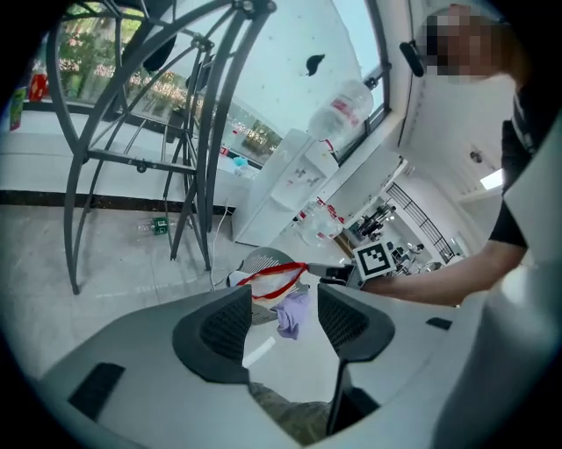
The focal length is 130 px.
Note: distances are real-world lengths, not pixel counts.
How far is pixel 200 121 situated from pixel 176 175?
575mm

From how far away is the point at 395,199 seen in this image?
18.889 feet

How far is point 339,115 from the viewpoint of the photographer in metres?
0.562

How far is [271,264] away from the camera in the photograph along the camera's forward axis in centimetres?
72.8

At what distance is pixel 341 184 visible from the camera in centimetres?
203.6

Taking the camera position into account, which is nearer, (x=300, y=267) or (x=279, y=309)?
(x=300, y=267)

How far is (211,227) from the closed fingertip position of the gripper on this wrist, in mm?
422

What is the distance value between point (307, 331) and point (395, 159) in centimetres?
245.7

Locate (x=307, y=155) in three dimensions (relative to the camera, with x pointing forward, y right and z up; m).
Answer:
(0.634, 0.130, 0.357)

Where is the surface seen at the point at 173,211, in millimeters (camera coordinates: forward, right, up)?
(720, -718, 81)

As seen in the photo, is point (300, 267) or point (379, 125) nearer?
point (300, 267)

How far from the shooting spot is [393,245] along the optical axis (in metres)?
5.427

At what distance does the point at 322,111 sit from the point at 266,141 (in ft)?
2.216

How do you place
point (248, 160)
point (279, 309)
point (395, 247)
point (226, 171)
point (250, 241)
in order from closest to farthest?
point (279, 309)
point (226, 171)
point (250, 241)
point (248, 160)
point (395, 247)

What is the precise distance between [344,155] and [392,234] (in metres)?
6.041

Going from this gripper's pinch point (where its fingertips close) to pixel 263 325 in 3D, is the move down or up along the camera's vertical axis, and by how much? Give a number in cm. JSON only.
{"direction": "down", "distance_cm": 49.7}

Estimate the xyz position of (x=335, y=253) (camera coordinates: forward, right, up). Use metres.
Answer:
(2.106, 0.895, -0.504)

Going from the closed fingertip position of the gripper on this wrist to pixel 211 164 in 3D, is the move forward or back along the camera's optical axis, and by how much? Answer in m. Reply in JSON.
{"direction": "forward", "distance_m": 0.155}

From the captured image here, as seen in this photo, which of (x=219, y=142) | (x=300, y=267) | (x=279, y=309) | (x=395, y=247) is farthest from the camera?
(x=395, y=247)

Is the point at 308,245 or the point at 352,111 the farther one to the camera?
the point at 308,245

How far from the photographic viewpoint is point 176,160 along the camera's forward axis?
1.617 ft

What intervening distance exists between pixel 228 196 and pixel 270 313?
825 mm

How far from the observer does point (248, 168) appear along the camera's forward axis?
3.337 feet

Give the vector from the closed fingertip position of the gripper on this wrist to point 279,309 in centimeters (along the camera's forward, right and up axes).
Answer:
(30.9, -1.9, -24.9)

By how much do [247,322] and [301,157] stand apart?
70.9 cm

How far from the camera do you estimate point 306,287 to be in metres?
0.611

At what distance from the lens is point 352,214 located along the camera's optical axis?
6.843ft
